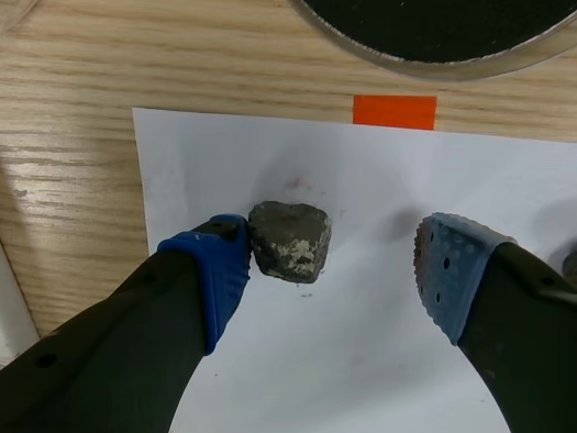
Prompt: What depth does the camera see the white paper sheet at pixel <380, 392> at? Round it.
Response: about 15 cm

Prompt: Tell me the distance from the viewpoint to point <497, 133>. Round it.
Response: about 11 cm

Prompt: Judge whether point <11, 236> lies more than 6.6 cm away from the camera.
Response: yes

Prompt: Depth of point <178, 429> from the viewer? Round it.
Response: about 17 cm

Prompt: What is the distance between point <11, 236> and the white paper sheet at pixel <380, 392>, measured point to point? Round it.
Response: about 13 cm

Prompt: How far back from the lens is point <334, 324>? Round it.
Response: about 14 cm

